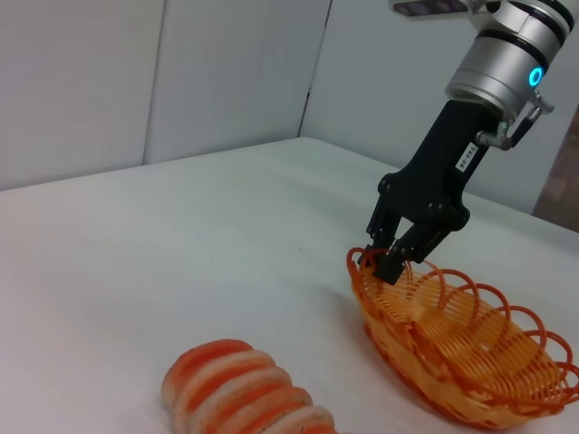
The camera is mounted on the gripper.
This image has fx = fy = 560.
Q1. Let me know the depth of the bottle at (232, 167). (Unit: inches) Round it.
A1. not in this picture

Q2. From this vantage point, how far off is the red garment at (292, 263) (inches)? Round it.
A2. not visible

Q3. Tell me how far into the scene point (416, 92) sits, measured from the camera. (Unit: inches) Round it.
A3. 32

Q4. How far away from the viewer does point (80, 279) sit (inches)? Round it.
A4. 14

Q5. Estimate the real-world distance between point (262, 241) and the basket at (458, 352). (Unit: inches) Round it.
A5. 8

